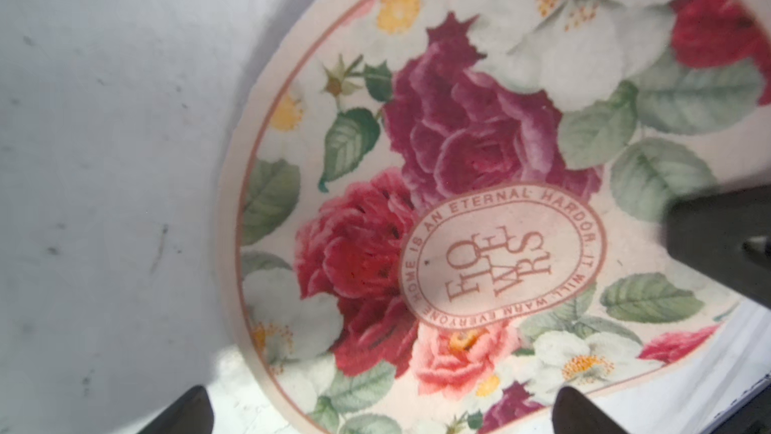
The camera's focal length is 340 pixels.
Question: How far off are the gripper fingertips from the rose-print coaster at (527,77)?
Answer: 9 cm

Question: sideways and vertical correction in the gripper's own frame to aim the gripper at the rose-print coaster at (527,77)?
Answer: right: 4 cm / up: 8 cm

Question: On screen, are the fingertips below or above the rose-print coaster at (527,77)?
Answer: below

